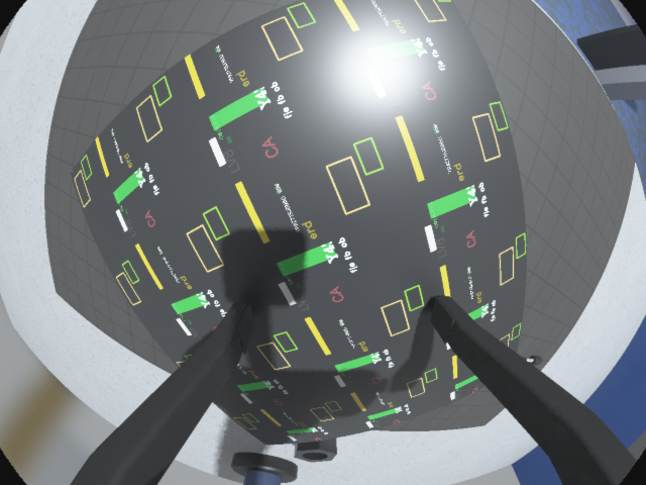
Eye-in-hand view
Q1. What is the Euclidean distance between the box seen at <318, 210> and the plug seen at <535, 360>?
A1. 0.251 m

Q2. Which one is farther, camera-wise: the point at <531, 245> or the plug seen at <535, 360>?
A2. The plug seen at <535, 360>

Q3. Depth of the nut seen at <316, 447> from the viewer?
A3. 0.161 m

Q4. Compute the norm of the vector from the nut seen at <316, 447> to the point at <127, 366>.
A4. 0.199 m

Q5. Estimate the camera's range to the box seen at <318, 210>.
A5. 0.086 m

Q6. At what distance from the camera does the point at <474, 438> appear?
A6. 0.214 m

Q7. How far is the point at <139, 228> located from the point at <284, 442>?
A7. 0.189 m

Q8. What's the range from the camera to the point at <127, 366>?
A8. 0.158 m

